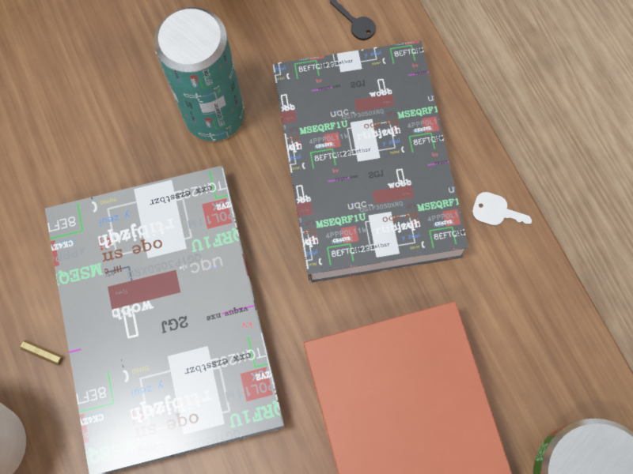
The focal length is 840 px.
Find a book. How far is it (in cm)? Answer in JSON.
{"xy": [368, 162], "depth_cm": 68.3}
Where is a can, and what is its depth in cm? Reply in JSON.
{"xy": [200, 72], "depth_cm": 60.1}
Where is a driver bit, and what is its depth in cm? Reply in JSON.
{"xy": [41, 352], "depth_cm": 66.5}
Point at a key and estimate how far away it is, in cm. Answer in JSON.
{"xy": [358, 23], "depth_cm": 75.0}
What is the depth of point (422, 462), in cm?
60.4
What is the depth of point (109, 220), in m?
0.676
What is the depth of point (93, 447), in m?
0.625
